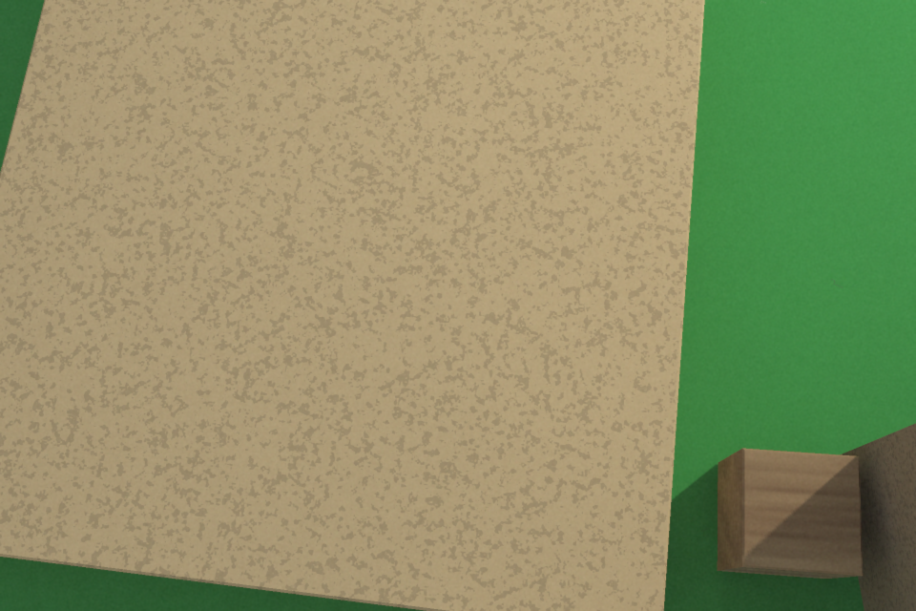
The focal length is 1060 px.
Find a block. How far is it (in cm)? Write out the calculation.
Position in the image: (789, 514)
Edges: (718, 513), (860, 513)
Apparent size = 860 - 718 = 142 px
Actual size: about 4.5 cm
Depth = focal length * actual size / apparent size = 1060 * 4.5 / 142 = 33.6 cm
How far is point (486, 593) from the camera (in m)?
0.307
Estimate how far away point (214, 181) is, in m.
0.343
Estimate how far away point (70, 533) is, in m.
0.313
